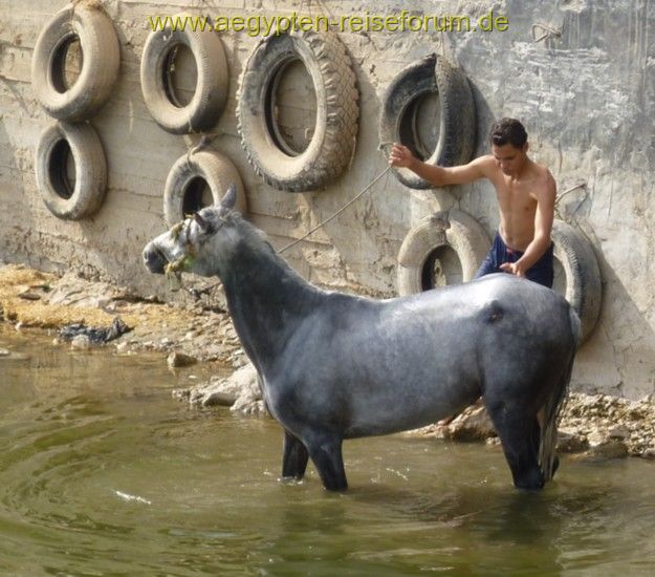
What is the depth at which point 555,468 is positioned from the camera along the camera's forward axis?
9.51m

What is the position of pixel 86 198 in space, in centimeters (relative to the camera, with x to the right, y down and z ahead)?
(-204, -76, 1454)

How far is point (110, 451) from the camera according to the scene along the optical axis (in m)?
10.4

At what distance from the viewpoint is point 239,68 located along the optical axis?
13.3 m

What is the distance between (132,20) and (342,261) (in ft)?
10.0

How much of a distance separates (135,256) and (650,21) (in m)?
5.56

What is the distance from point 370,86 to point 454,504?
13.1ft

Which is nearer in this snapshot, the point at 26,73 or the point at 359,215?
the point at 359,215

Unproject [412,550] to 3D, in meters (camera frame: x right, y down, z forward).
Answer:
(0.41, 1.28, 8.38)

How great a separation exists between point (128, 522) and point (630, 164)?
3.94 metres

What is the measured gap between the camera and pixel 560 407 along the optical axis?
9359mm

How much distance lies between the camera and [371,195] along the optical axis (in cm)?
1238

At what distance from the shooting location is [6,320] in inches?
562

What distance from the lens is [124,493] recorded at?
938 centimetres

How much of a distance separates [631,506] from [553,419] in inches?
24.3

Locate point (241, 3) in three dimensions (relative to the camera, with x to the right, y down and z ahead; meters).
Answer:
(-0.66, -2.19, 13.20)

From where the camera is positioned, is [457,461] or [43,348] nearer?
[457,461]

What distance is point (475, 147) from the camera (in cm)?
1155

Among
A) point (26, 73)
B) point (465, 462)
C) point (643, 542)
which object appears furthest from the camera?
point (26, 73)

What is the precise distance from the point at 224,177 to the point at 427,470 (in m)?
4.00

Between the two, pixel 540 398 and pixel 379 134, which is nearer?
pixel 540 398

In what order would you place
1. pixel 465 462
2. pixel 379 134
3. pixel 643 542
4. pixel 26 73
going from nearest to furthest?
pixel 643 542, pixel 465 462, pixel 379 134, pixel 26 73

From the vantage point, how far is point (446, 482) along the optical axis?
9727mm
